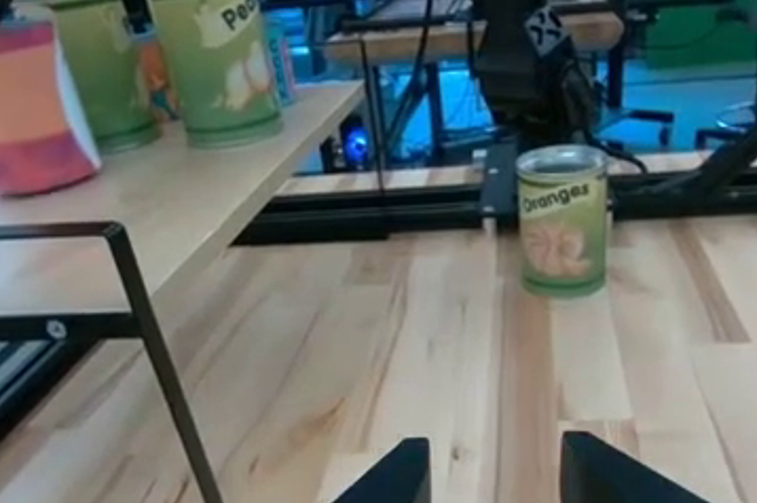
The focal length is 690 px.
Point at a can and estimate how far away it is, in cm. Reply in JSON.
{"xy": [561, 170], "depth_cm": 49.3}
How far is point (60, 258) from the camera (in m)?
0.302
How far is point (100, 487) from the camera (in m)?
0.396
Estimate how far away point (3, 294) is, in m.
0.277
